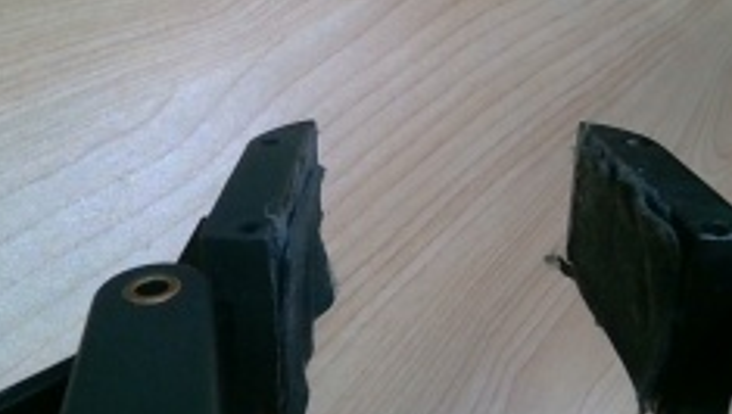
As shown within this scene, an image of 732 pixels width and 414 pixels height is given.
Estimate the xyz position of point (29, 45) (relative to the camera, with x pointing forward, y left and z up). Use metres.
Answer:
(0.167, 0.083, 0.040)

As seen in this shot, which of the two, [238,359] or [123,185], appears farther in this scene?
[123,185]

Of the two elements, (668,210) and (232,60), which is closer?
(668,210)

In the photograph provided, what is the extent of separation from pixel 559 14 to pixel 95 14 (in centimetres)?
17.6

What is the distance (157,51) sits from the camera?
182mm

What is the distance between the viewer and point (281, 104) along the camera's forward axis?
193mm

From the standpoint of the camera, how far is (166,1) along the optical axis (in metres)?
0.188

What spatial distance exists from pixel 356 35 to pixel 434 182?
5.3cm

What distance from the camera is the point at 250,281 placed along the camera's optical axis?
0.078 metres

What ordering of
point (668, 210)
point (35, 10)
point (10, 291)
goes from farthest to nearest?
point (35, 10) → point (10, 291) → point (668, 210)

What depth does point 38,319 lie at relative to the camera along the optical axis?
5.79 inches

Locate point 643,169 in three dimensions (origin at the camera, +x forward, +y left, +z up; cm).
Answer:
(8.9, -3.7, 0.5)

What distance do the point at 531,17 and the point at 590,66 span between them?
0.102ft

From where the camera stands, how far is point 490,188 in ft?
0.712

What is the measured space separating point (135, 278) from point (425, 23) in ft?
0.579

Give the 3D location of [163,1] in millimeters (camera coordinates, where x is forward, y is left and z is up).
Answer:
(188, 57, 58)

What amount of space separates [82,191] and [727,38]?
30.1cm

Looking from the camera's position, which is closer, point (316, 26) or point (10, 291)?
point (10, 291)

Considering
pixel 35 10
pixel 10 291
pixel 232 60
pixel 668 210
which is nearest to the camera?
pixel 668 210

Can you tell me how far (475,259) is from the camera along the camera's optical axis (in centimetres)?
20.4

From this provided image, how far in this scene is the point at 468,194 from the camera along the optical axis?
21.2cm

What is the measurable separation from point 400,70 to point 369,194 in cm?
4.8

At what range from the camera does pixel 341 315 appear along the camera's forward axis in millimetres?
178
